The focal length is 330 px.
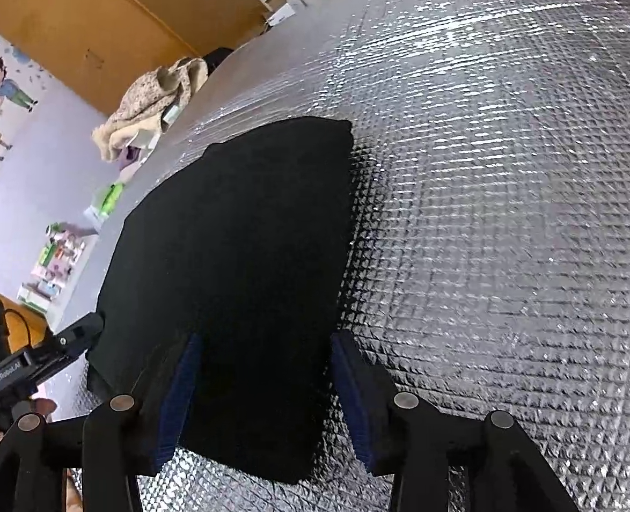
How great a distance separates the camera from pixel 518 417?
0.08 meters

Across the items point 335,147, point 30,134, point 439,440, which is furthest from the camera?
point 30,134

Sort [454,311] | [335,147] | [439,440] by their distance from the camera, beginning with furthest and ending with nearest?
[335,147], [454,311], [439,440]

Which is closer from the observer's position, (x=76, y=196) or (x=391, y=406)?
(x=391, y=406)

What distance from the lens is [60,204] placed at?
1244 millimetres

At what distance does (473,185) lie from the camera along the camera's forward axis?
126 mm

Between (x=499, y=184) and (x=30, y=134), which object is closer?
(x=499, y=184)

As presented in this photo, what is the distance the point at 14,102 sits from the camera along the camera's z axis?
0.99 meters

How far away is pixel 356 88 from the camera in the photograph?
21.6cm

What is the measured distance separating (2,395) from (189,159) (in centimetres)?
32.1

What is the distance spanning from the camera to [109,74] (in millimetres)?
1088

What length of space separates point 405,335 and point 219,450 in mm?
90

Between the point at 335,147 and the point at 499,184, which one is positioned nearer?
the point at 499,184

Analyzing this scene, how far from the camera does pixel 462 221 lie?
0.405 feet

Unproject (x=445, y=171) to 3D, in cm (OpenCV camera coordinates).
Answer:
(5.9, -3.7, 13.7)

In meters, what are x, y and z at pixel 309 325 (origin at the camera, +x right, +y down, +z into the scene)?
(-0.002, 0.027, 0.128)

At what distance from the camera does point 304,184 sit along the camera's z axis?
153 mm

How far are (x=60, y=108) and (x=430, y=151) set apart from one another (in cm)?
183.2

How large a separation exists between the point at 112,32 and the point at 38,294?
1134 millimetres

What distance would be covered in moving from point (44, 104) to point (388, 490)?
6.265 ft

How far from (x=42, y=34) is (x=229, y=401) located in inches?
67.93

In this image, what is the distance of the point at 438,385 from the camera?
0.326 ft

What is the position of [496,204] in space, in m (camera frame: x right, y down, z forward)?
(0.072, -0.020, 0.116)
